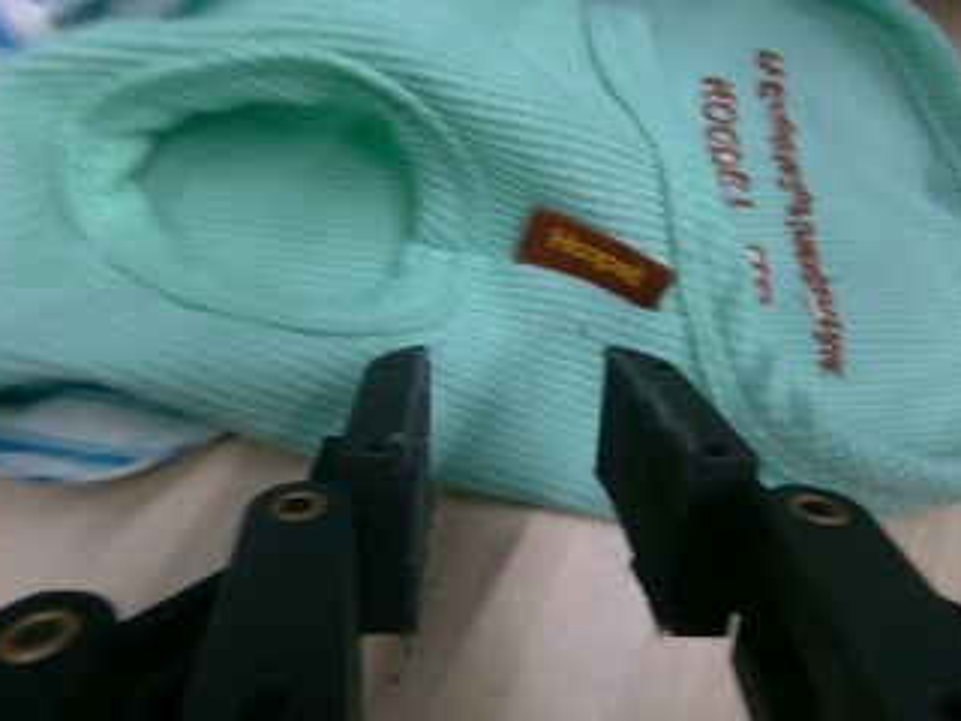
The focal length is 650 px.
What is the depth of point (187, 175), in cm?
11.1
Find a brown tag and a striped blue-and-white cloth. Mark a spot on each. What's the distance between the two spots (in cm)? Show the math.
Brown tag: at (569, 247), depth ≈ 12.7 cm
Striped blue-and-white cloth: at (115, 434), depth ≈ 11.2 cm
Offset across the image ≈ 8.8 cm
Depth offset = 12.7 − 11.2 = 1.5 cm
Distance = √(offset across the image² + depth offset²) = √(8.8² + 1.5²) = 8.9 cm
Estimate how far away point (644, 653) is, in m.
0.123
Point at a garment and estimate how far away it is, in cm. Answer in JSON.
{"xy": [262, 172], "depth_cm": 11.6}
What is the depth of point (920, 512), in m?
0.144
